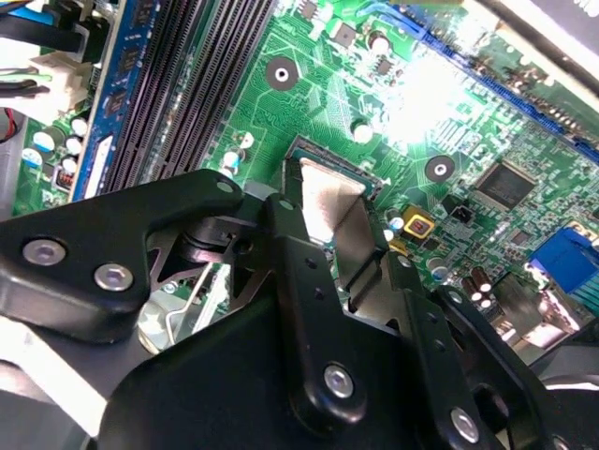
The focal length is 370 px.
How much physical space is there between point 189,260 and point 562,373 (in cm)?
13.9

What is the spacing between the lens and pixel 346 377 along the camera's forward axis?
0.07 metres

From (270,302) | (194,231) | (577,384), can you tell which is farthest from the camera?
(577,384)

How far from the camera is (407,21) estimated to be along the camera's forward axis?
4.41 inches

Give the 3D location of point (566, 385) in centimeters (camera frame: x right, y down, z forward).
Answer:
(10.0, 6.1, 13.7)

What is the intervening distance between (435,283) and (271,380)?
14.1 centimetres

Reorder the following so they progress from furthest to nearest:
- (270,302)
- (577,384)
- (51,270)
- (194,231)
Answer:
(577,384)
(194,231)
(270,302)
(51,270)

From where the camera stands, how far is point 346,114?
0.470ft

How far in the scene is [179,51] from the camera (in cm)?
12.8

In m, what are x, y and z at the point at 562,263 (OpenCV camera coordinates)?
(0.115, 0.018, 0.160)

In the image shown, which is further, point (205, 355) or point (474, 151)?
point (474, 151)

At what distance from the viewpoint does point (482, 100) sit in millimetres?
139

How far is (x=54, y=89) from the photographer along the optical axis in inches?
4.64

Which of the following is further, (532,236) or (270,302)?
(532,236)

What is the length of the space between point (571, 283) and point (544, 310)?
17mm

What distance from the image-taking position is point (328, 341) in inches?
2.79

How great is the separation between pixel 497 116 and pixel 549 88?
2.78 inches

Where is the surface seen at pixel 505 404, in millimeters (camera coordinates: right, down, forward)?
(52, 45, 92)

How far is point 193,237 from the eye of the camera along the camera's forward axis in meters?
0.11

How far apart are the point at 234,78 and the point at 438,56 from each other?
0.242 ft

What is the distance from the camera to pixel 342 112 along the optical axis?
0.14 m

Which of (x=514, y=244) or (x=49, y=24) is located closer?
(x=49, y=24)
